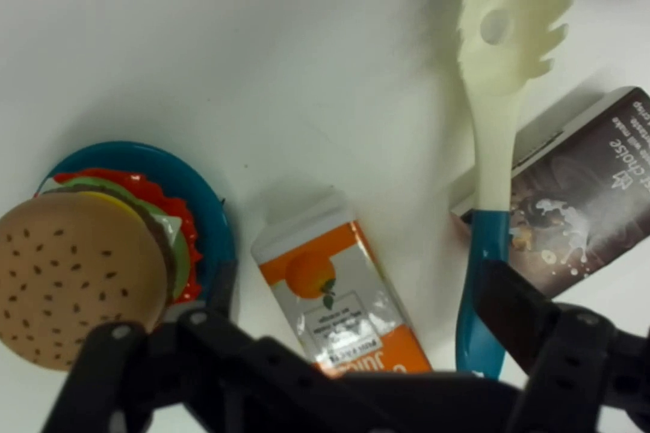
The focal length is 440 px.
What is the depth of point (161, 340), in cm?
11.4
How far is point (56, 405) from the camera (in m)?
0.087
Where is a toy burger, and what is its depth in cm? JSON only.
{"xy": [91, 259], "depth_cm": 14.0}
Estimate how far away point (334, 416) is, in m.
0.075
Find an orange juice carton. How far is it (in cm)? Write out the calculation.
Position in the image: (313, 254)
Opposite edges: (292, 326), (386, 279)
Size in the image = √((386 - 292)² + (326 - 279)²) = 105 px
True size ≈ 4.2 cm
Depth = focal length × true size / size in the image = 440 × 4.2 / 105 = 17.6 cm
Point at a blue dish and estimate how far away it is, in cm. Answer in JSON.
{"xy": [115, 155], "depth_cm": 18.7}
